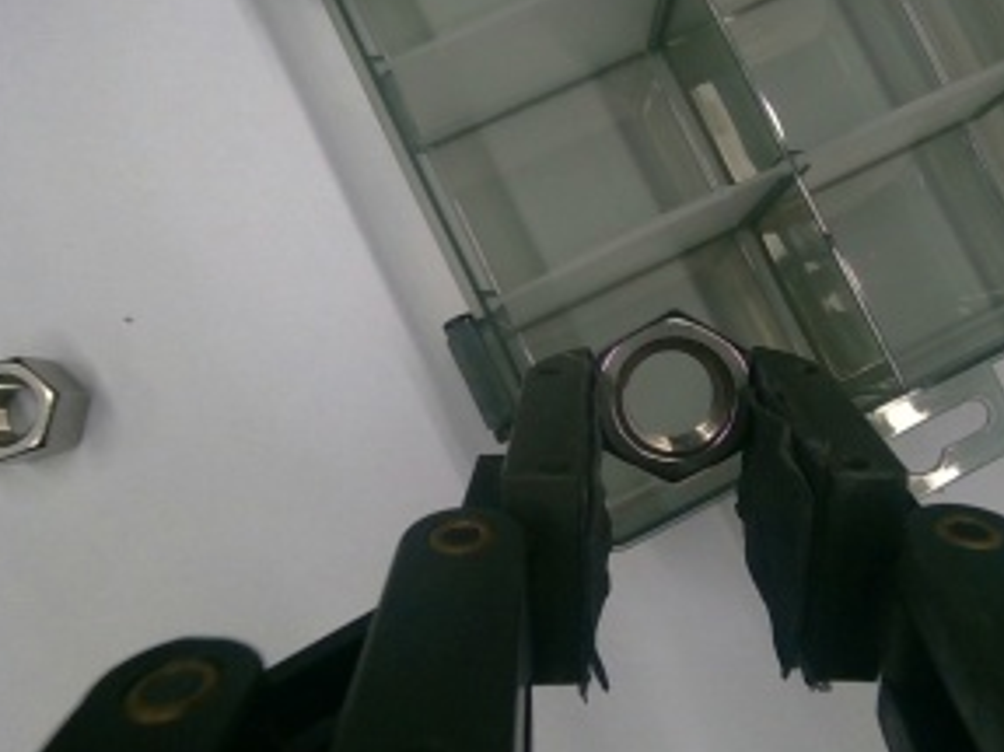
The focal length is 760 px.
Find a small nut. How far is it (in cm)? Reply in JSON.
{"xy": [19, 403], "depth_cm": 16.7}
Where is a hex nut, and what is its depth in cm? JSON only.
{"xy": [673, 456], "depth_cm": 10.4}
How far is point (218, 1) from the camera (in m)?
0.18
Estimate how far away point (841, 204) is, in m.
0.18
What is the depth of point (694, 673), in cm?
17.6
